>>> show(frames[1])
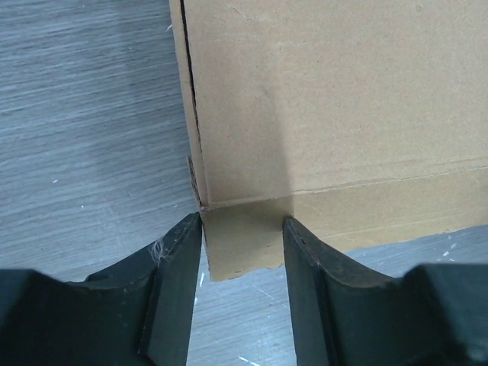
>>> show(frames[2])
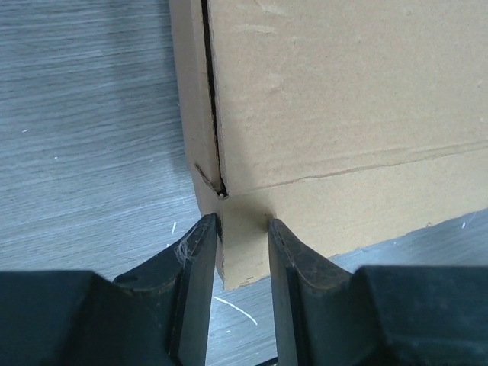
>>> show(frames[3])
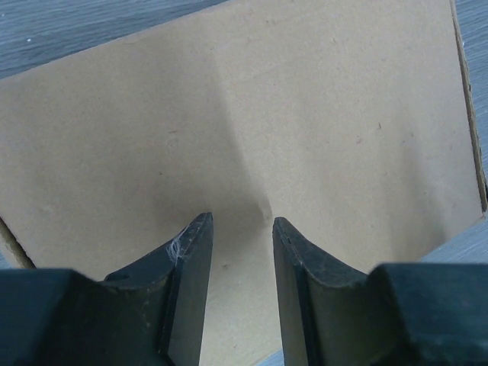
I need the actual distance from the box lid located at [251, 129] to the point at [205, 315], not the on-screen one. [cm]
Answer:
10.3 cm
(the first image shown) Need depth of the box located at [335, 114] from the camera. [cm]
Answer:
14.6 cm
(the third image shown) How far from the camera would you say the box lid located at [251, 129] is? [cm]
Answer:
16.2 cm
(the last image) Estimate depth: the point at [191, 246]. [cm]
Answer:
10.0 cm
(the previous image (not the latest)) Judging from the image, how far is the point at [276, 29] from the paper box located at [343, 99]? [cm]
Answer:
4.7 cm
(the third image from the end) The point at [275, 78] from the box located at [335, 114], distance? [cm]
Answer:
3.5 cm
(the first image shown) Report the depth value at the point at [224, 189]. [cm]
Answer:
13.9 cm
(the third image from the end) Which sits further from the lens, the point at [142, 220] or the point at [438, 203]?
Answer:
the point at [142, 220]
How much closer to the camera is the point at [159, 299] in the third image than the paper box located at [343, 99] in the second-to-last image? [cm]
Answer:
8.4 cm
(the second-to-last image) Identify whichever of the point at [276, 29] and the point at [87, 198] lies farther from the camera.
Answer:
the point at [87, 198]
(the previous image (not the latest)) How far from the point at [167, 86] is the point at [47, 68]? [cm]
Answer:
6.7 cm
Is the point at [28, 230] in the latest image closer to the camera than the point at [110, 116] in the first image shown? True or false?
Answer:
true
